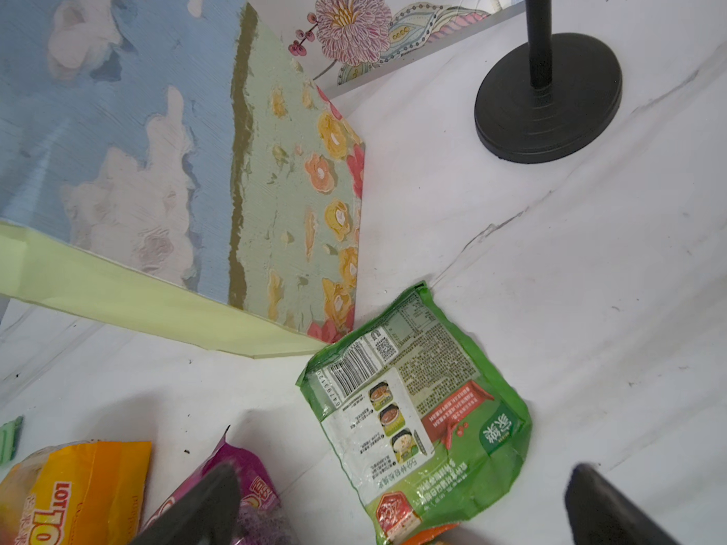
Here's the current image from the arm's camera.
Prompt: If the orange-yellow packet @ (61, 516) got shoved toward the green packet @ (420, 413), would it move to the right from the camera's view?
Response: yes

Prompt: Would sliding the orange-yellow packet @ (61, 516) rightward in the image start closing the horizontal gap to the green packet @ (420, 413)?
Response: yes

